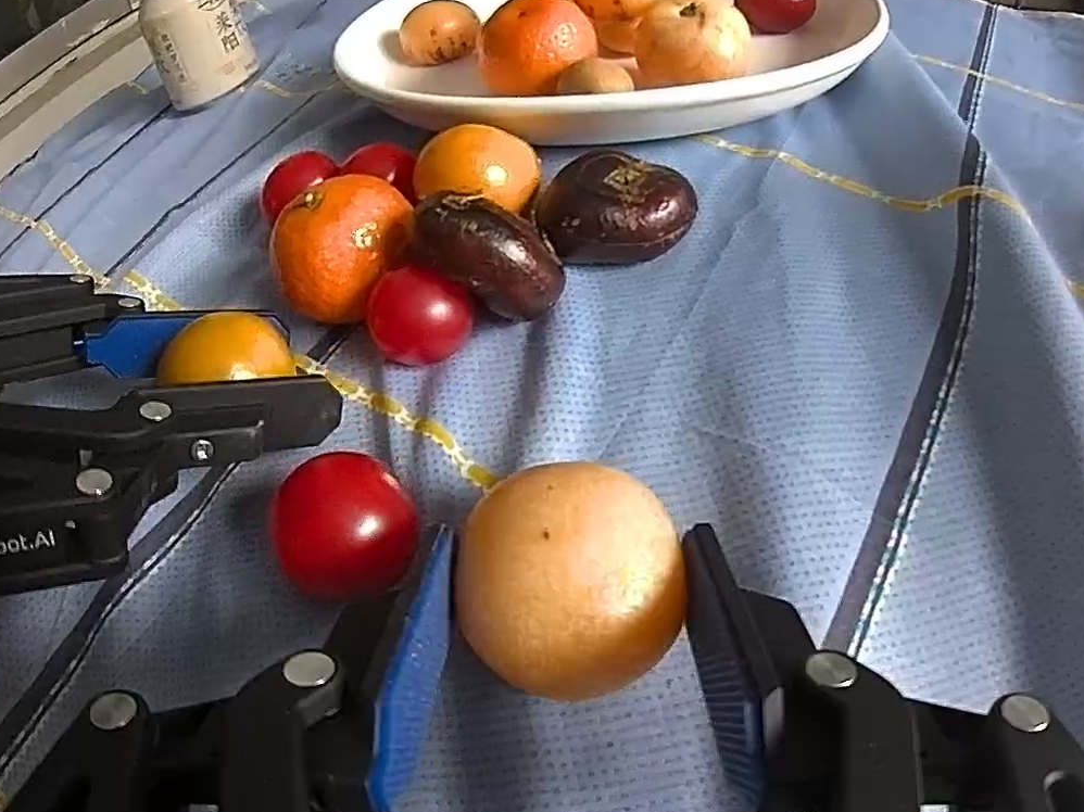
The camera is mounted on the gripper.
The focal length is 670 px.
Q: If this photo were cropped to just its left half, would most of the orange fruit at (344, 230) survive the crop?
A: yes
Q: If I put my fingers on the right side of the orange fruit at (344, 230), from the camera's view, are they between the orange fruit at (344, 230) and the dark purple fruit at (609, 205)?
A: yes
